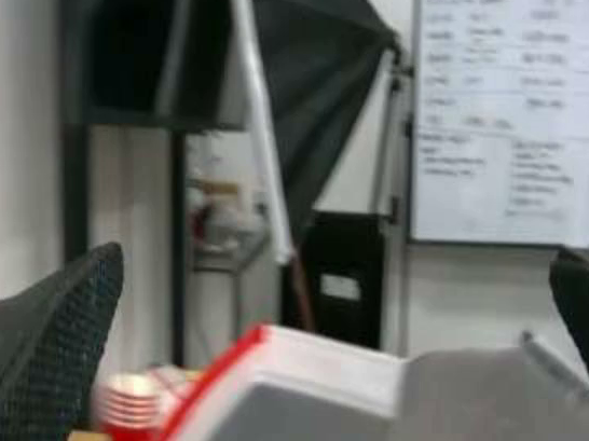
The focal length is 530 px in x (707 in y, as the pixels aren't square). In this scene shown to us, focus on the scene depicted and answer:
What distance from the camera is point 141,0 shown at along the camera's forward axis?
93.6 centimetres

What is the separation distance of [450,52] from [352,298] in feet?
3.195

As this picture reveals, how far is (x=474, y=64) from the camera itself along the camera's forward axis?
226.8 cm

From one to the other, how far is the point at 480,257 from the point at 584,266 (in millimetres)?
2561

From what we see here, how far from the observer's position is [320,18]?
3.977ft

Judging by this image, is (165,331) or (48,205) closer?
(48,205)

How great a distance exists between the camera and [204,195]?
1.998 metres

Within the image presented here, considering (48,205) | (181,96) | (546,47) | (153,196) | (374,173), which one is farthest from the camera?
(374,173)

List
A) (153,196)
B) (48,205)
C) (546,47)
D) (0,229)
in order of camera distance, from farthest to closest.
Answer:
(546,47)
(153,196)
(48,205)
(0,229)

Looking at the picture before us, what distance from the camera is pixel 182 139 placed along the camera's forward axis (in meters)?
1.341

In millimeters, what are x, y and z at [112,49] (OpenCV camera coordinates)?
(-305, -217, 881)

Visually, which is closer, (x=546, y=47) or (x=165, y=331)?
(x=165, y=331)

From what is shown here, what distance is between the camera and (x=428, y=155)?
234.5 cm

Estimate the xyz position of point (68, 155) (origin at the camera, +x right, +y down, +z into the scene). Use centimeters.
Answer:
(-36.7, -7.9, 84.8)

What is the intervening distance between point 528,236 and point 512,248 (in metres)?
0.074

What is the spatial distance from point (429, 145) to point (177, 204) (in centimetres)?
136.0

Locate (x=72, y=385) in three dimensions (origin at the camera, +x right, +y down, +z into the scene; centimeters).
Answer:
(-4.2, 2.3, 9.8)

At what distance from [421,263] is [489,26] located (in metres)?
0.878

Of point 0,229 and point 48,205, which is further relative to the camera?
point 48,205

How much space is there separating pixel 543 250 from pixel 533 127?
41.3 centimetres

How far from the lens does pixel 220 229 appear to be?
1951 mm

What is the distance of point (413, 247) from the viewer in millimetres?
2557

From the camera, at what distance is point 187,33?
1.075 metres
